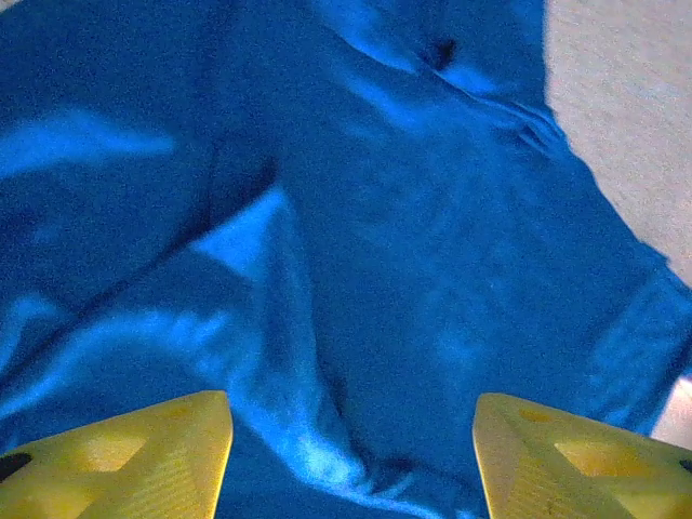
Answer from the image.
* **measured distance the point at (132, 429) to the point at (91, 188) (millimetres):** 117
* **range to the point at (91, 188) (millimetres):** 156
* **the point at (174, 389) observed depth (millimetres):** 190
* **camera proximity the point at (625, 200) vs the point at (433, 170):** point at (433, 170)
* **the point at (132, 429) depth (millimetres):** 72
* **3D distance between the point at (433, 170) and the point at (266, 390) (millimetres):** 143
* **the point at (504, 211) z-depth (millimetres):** 263
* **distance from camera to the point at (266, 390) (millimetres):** 199
